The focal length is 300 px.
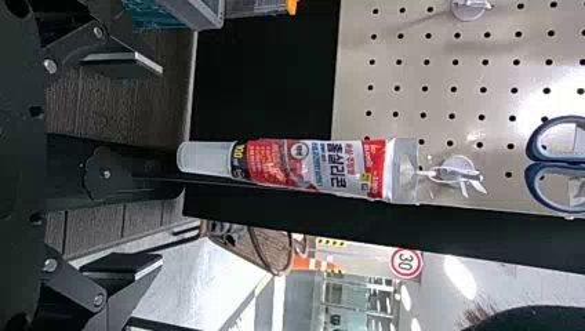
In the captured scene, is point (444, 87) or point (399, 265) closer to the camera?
point (444, 87)

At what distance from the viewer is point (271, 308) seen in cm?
374.6

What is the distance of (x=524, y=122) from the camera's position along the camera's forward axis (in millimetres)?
295

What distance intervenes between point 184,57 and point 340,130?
1.060 feet

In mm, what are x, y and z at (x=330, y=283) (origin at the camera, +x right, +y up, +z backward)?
(525, -1890, -4728)

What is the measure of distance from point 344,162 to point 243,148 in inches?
3.35

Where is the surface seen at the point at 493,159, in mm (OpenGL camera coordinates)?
(198, 5, -300)

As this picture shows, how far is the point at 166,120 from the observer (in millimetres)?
466

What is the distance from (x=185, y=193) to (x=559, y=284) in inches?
162.88

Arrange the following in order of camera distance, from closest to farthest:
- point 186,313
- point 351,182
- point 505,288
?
point 351,182 < point 186,313 < point 505,288

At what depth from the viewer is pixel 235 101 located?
47.9 centimetres

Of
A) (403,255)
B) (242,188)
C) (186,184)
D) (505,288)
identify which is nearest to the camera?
(242,188)

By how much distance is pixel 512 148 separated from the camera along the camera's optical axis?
30.1 cm

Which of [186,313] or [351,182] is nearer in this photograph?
[351,182]

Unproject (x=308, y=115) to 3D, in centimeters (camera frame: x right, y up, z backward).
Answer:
(1.6, 7.1, -43.6)

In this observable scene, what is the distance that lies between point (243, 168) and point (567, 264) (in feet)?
1.20

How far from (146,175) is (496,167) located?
1.365 ft

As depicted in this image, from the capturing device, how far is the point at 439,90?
1.028 ft

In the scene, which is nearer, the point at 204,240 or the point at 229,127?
the point at 229,127

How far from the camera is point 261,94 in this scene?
0.46 metres

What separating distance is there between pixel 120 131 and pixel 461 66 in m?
0.41

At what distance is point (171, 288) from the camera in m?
1.68

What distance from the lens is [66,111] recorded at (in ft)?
1.00
